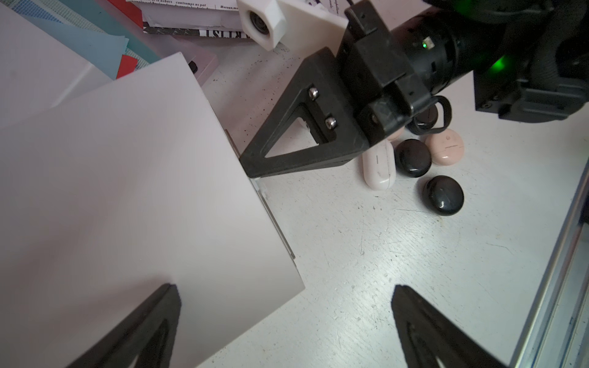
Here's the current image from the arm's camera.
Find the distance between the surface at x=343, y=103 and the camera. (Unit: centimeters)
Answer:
12.9 centimeters
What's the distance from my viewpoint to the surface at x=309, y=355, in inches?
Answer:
8.8 inches
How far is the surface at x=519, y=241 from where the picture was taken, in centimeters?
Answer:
27.1 centimeters
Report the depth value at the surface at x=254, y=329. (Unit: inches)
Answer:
8.9 inches
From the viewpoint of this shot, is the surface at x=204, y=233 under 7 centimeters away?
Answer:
No
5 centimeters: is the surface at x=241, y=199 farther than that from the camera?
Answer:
Yes
